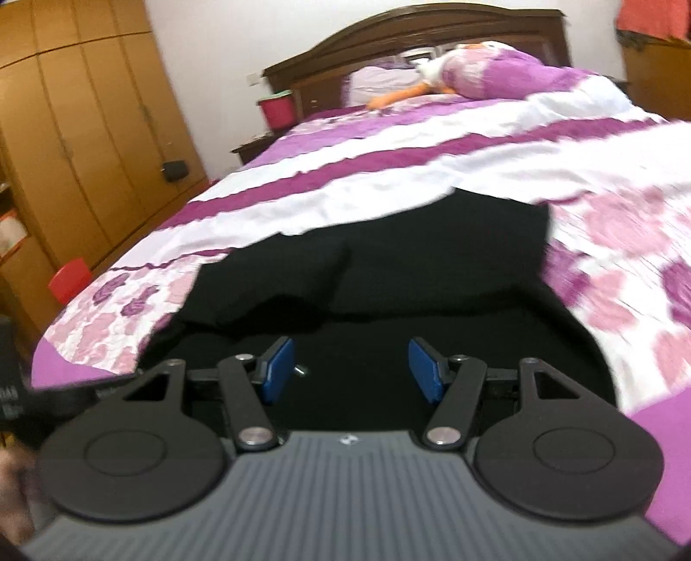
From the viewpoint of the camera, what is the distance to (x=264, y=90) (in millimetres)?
2120

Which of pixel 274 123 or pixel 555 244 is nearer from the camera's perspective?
pixel 555 244

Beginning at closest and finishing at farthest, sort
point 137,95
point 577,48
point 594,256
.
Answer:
point 594,256 < point 577,48 < point 137,95

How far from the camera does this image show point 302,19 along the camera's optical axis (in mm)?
1734

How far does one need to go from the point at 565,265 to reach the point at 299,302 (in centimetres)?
24.2

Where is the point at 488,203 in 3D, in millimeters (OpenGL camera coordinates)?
(164, 76, -352)

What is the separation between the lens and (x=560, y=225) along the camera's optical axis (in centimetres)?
28.7

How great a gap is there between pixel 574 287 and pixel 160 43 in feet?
10.651

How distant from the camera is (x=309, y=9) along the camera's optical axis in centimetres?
168.4

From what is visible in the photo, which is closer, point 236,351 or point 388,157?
point 236,351

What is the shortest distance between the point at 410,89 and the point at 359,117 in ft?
1.037

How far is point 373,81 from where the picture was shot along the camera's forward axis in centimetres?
172.1

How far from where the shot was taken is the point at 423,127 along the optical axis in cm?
74.2

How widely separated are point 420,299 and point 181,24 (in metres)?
2.994

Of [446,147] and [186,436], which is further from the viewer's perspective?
[446,147]

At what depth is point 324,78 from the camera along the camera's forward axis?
1888 mm

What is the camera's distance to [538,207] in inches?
12.32

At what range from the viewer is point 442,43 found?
1.627 m

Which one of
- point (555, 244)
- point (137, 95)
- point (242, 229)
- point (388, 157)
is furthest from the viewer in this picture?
point (137, 95)

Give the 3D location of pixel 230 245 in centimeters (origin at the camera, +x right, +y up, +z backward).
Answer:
(-20.1, 3.7, -51.7)

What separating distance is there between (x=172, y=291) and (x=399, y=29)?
206.0cm

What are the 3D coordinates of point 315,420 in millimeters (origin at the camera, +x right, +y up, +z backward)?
(-23, -103, -199)

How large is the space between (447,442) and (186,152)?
292.9cm
